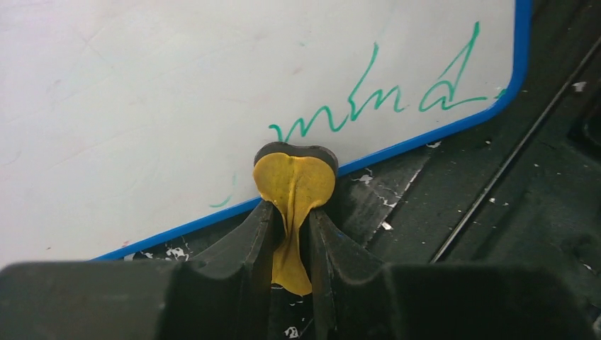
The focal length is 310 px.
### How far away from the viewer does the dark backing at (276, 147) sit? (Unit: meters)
Estimated at 0.131m.

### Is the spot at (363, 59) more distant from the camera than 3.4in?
yes

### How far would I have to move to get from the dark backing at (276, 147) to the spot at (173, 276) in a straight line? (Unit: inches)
3.9in

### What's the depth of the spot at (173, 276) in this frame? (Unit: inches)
1.4in.

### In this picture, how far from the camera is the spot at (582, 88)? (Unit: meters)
0.153m or so.

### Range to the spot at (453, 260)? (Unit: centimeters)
Roughly 15.2cm from the viewpoint.

